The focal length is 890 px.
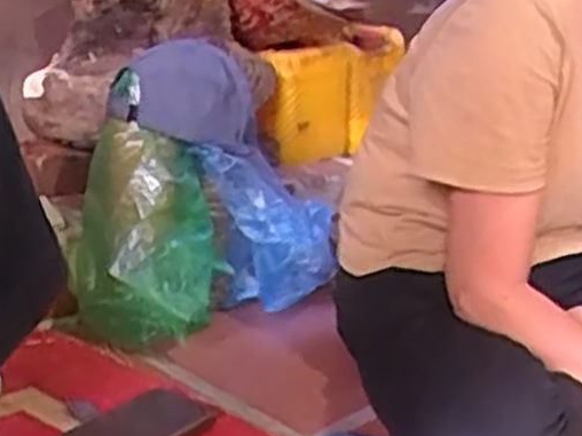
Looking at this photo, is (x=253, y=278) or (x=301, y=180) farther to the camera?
(x=301, y=180)

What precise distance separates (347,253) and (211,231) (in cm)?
16.1

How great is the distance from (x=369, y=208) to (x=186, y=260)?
0.21 m

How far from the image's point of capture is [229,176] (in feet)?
3.35

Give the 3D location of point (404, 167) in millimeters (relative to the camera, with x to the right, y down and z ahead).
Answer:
(119, -52, 933)

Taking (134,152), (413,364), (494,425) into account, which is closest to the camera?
(494,425)

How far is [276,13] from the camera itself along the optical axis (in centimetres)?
123.4

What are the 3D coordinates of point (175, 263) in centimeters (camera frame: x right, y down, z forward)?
(-12.6, 5.0, 97.9)

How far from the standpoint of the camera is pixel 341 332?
3.479 feet

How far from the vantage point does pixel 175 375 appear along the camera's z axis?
3.168 ft

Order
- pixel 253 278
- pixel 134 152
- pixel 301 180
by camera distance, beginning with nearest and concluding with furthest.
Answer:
pixel 134 152 < pixel 253 278 < pixel 301 180

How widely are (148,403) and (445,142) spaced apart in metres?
0.39

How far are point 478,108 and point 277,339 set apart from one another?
42.6 centimetres

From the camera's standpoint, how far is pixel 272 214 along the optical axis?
1043 millimetres

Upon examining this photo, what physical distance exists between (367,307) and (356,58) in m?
0.61

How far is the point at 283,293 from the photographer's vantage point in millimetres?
1105

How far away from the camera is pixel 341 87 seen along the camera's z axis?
1458mm

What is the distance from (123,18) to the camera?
3.738 ft

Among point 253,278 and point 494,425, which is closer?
point 494,425

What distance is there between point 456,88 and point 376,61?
0.69 m

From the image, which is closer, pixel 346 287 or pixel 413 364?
pixel 413 364

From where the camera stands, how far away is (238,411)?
92.5 cm

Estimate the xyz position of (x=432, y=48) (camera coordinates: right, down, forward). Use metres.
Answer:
(0.138, -0.165, 0.872)
